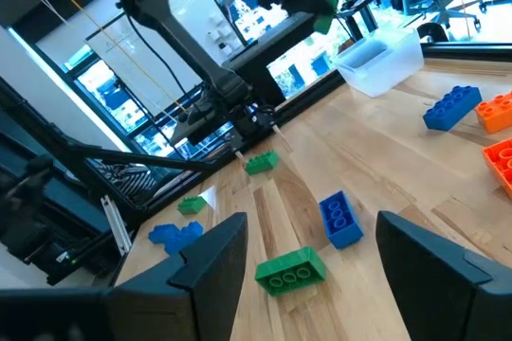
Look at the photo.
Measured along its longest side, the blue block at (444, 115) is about 7.3 cm.
